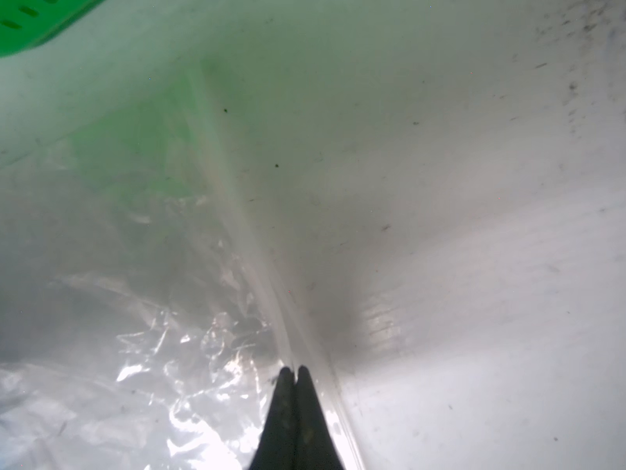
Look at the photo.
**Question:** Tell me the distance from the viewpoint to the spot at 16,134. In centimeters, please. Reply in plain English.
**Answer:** From where the picture was taken, the spot at 16,134 is about 9.6cm away.

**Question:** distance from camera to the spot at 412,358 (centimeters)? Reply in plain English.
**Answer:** Along the camera's viewing axis, the spot at 412,358 is 11.4cm out.

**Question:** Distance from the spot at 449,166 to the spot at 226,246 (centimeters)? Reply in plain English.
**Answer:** Straight-line distance, the spot at 226,246 to the spot at 449,166: 9.2cm.

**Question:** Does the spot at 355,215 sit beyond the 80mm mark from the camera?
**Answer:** Yep

